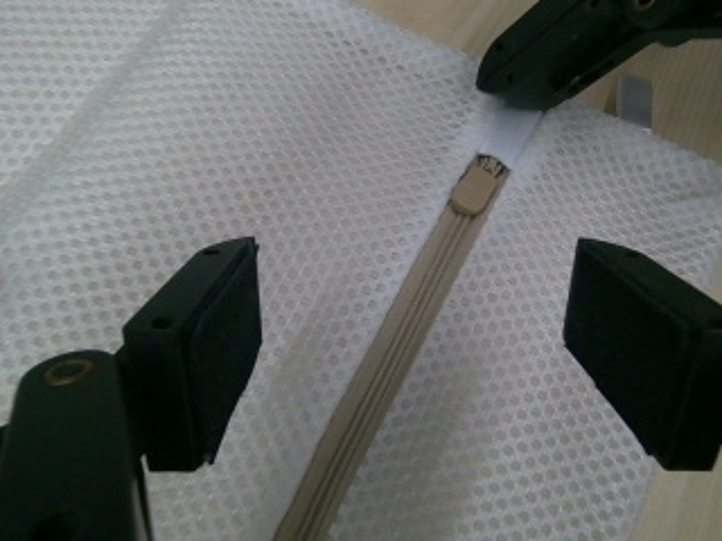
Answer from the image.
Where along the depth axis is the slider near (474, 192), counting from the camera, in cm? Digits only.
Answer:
15.4
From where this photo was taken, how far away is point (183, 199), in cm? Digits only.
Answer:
14.8
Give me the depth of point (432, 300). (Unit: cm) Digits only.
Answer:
14.4
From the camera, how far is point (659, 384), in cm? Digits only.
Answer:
7.2
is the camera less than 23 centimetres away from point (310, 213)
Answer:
Yes.
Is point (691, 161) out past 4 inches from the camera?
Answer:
Yes.
